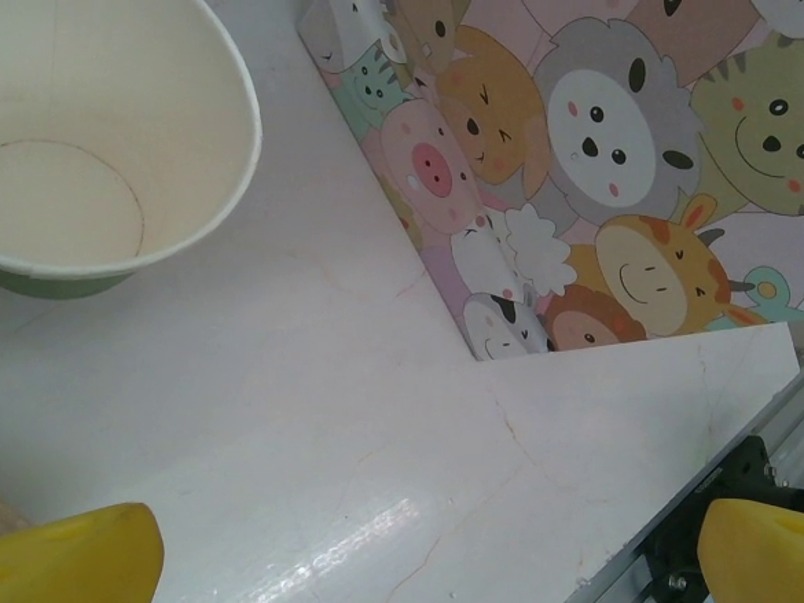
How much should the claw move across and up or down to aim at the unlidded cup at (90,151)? 13.5 centimetres to the left / 4.3 centimetres up
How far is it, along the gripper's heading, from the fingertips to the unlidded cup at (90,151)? approx. 15.5 centimetres
